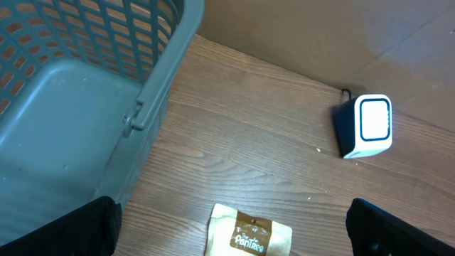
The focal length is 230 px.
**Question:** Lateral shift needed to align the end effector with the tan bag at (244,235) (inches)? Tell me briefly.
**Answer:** Just about 1.1 inches right.

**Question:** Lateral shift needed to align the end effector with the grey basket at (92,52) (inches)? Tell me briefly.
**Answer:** Just about 9.2 inches left.

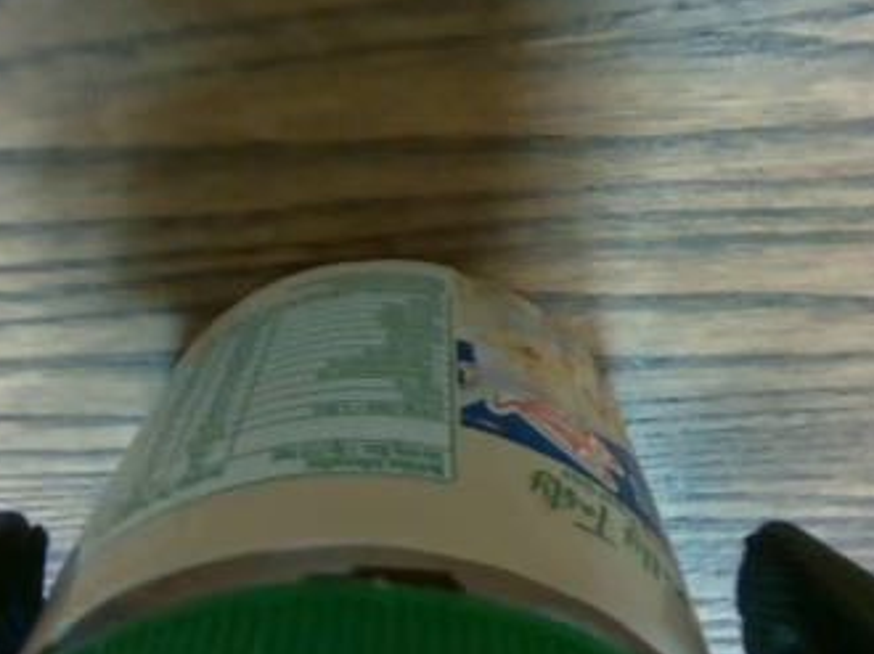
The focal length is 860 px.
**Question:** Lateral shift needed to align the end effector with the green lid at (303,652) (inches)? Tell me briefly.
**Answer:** Just about 0.3 inches left.

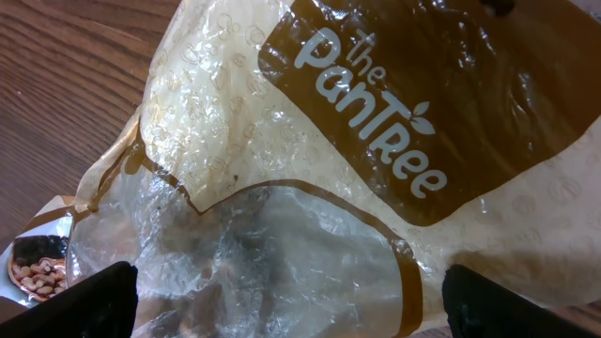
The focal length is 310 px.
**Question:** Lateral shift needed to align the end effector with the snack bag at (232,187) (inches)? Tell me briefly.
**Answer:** Just about 0.8 inches left.

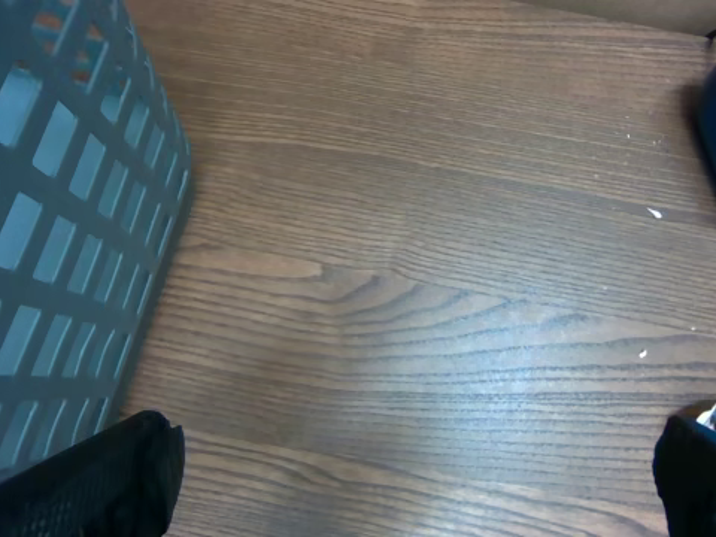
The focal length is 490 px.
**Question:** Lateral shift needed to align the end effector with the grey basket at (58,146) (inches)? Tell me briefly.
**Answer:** Just about 5.1 inches left.

